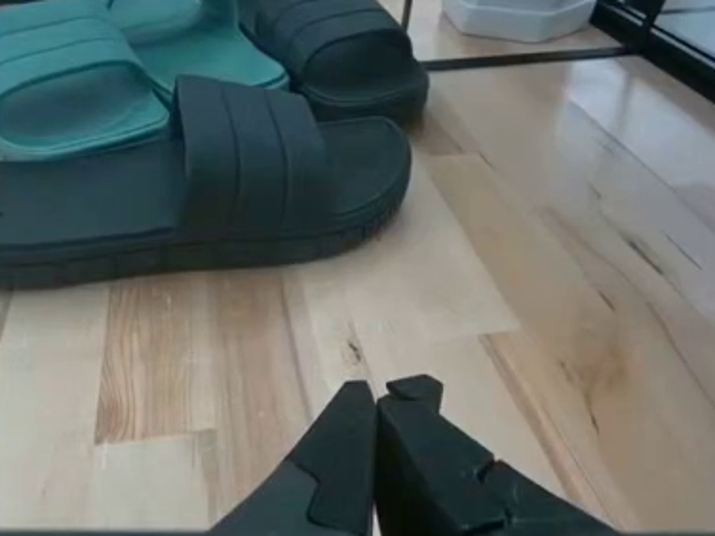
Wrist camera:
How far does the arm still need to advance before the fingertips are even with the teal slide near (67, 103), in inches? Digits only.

11.1

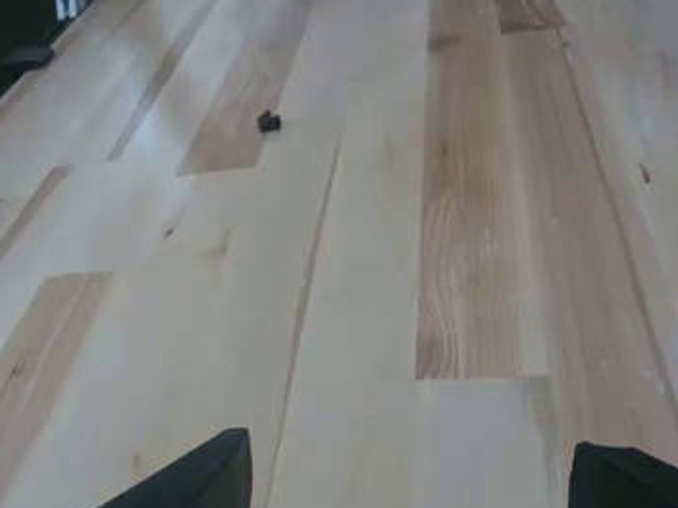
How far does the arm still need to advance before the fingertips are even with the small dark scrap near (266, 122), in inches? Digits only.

11.0

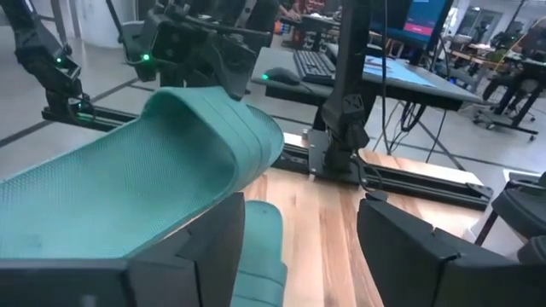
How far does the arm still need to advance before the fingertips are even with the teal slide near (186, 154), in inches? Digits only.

4.7

